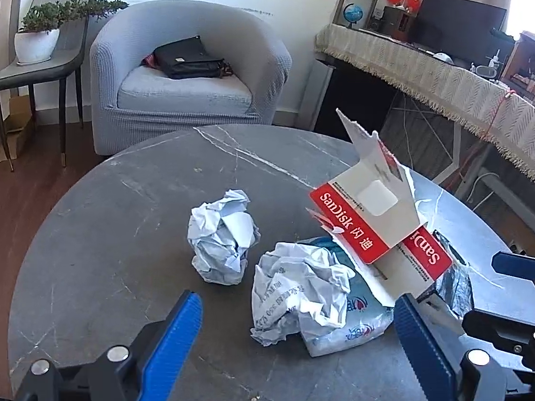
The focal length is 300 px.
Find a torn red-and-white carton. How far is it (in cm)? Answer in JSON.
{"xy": [368, 210], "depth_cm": 19.3}
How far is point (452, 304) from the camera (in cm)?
16.9
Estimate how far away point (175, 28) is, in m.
1.065
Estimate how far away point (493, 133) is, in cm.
70.7
